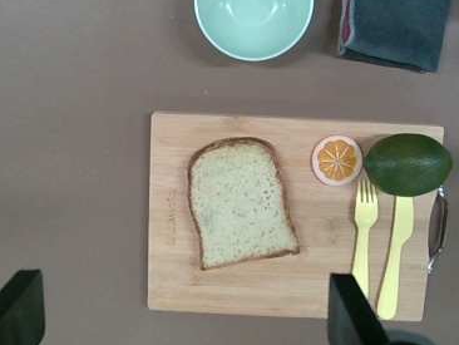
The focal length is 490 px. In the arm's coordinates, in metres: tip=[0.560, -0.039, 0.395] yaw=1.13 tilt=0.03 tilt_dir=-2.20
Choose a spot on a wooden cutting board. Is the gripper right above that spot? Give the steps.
Wooden cutting board: pixel (287, 285)
Where the gripper would land: (218, 124)
Error right in the picture: about 0.080 m
Error up in the picture: about -0.192 m
Picture right, in the arm's axes = (cos(yaw), sin(yaw)) = (cos(1.13), sin(1.13)) = (0.427, 0.904)
Picture up, in the arm's axes = (-sin(yaw), cos(yaw)) = (-0.904, 0.427)
Move = error right * picture right + error up * picture up = 0.080 * (0.427, 0.904) + (-0.192) * (-0.904, 0.427) = (0.208, -0.010) m
Goal = tip + move = (0.560, -0.039) + (0.208, -0.010) = (0.768, -0.049) m
Distance to move = sqrt(0.208^2 + (-0.010)^2) = 0.208 m
Lined up (within 0.02 m)? 0.208 >= 0.02, so no
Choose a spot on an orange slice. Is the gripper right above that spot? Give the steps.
Orange slice: pixel (337, 153)
Where the gripper would land: (218, 124)
Error right in the picture: about 0.133 m
Error up in the picture: about -0.033 m
Picture right, in the arm's axes = (cos(yaw), sin(yaw)) = (cos(1.13), sin(1.13)) = (0.427, 0.904)
Picture up, in the arm's axes = (-sin(yaw), cos(yaw)) = (-0.904, 0.427)
Move = error right * picture right + error up * picture up = 0.133 * (0.427, 0.904) + (-0.033) * (-0.904, 0.427) = (0.087, 0.106) m
Goal = tip + move = (0.560, -0.039) + (0.087, 0.106) = (0.647, 0.067) m
Distance to move = sqrt(0.087^2 + 0.106^2) = 0.137 m
Lined up (within 0.02 m)? 0.137 >= 0.02, so no
